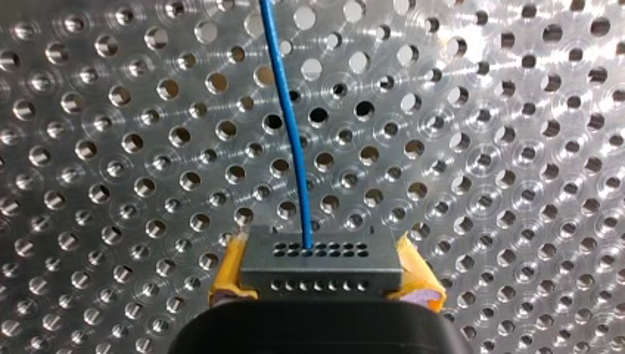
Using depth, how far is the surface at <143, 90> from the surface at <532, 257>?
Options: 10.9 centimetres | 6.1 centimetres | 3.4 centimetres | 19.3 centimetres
19.3 centimetres
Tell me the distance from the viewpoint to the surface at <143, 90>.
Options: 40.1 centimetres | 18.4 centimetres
18.4 centimetres
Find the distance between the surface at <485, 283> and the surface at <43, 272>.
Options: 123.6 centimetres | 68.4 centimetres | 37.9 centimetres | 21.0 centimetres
21.0 centimetres
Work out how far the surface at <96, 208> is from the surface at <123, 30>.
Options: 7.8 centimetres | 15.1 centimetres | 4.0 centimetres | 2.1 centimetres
7.8 centimetres
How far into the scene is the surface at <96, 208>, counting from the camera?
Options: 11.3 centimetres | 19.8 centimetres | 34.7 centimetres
19.8 centimetres
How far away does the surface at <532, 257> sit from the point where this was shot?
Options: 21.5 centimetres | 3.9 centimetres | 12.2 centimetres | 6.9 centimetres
21.5 centimetres
